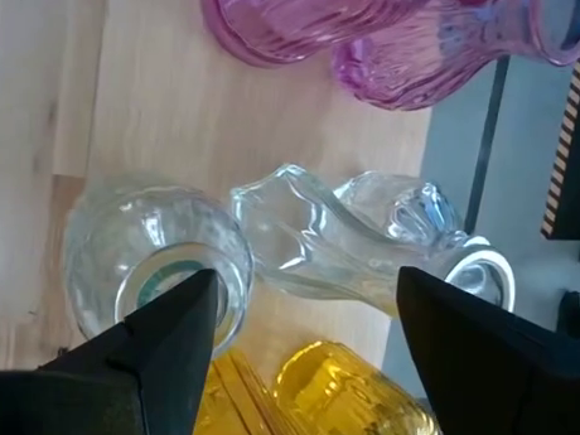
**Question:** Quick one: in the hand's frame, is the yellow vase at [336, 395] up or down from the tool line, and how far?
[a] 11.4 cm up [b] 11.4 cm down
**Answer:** b

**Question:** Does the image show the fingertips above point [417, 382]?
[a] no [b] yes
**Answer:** b

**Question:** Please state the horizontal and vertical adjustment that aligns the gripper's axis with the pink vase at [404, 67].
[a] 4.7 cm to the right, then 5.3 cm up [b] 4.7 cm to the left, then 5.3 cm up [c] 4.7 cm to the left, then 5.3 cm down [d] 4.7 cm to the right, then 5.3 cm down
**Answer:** a

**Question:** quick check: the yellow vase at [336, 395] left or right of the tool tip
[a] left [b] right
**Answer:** b

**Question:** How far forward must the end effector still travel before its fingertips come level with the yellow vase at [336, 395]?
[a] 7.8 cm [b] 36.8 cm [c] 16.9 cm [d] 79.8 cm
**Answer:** a

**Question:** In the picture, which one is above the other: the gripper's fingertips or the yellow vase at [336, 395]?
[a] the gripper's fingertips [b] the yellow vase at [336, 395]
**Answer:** a

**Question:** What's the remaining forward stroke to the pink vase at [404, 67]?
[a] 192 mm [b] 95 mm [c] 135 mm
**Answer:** b

